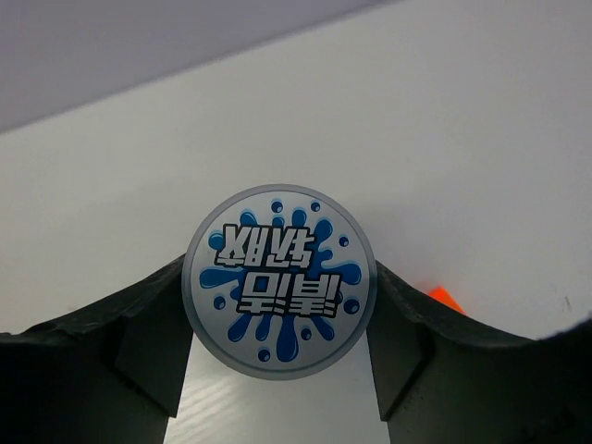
The image puts the point at x=379, y=67 at a depth of 31.8cm.
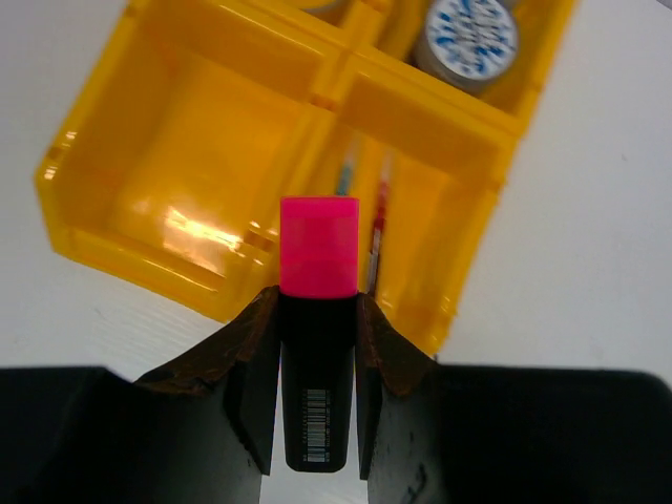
The image puts the point at x=131, y=480 at a depth of 4.5cm.
